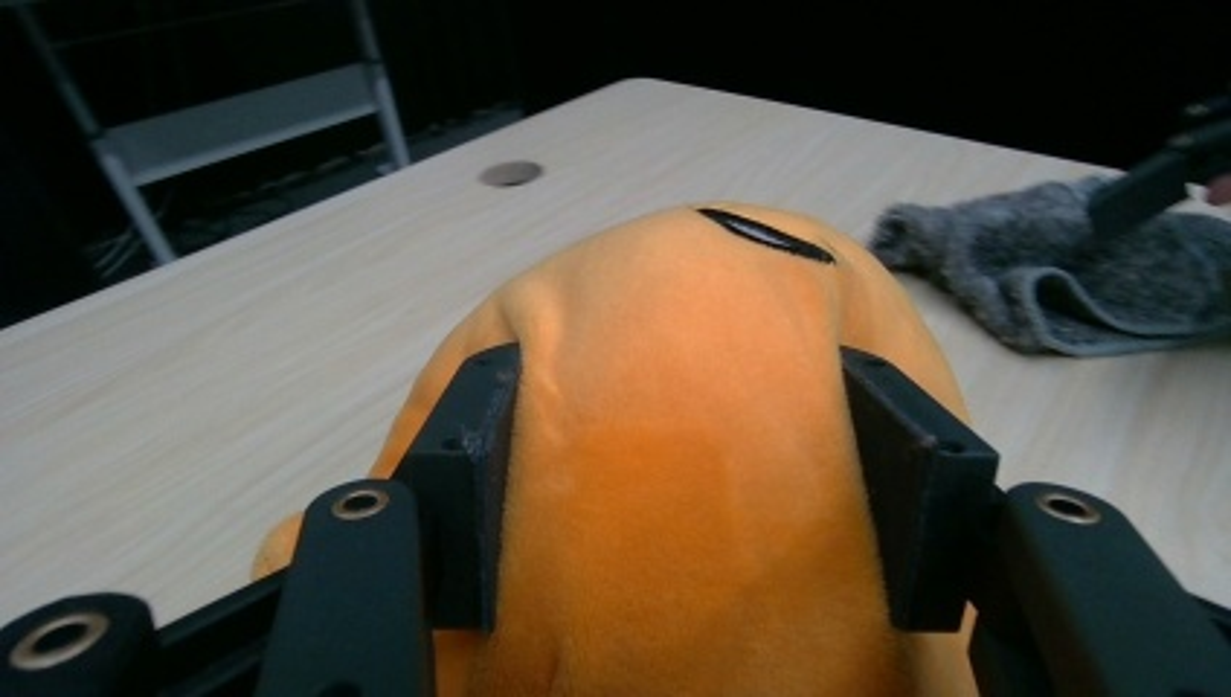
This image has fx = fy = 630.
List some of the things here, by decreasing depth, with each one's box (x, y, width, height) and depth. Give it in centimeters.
- gray metal step ladder: [12, 0, 397, 264]; 169.3 cm
- gray cloth: [868, 177, 363, 180]; 31.3 cm

